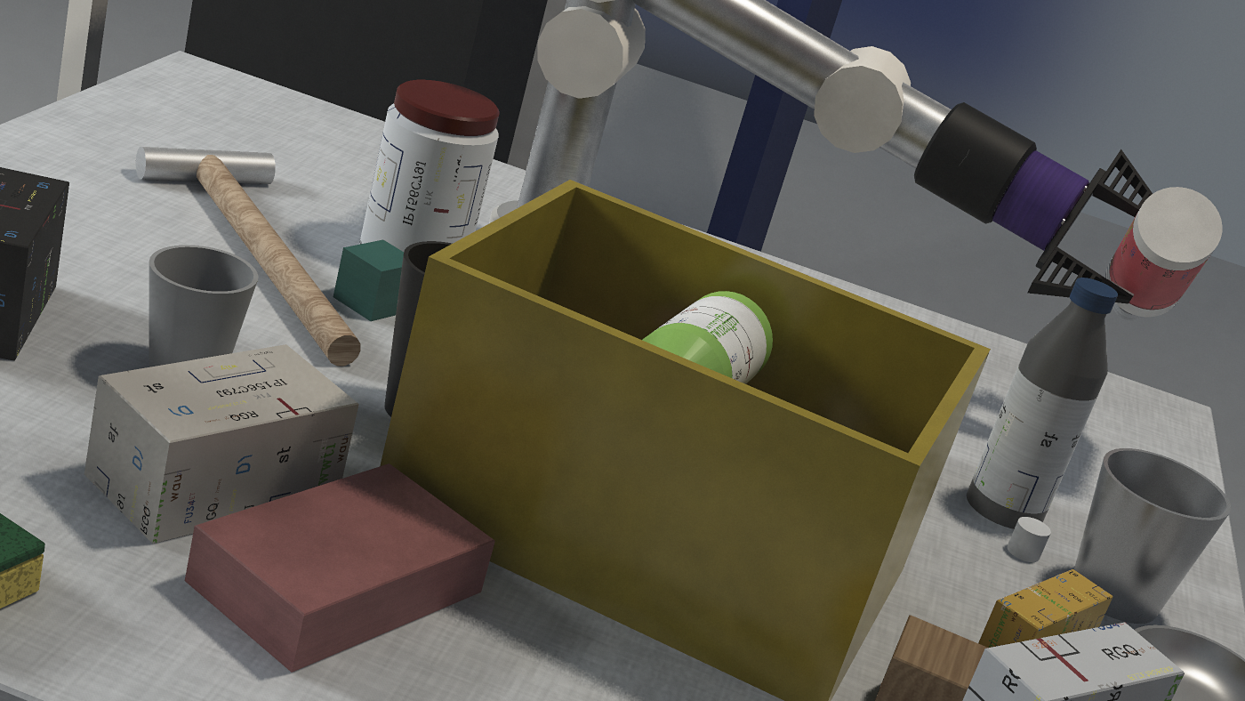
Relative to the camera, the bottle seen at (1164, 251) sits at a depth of 124.1 cm.
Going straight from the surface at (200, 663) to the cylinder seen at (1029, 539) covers 59.6 cm.
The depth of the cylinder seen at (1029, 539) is 118.4 cm.
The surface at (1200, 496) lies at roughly 116.4 cm from the camera.
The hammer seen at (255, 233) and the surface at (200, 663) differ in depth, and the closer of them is the surface at (200, 663).
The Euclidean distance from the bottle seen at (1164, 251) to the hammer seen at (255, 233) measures 68.0 cm.
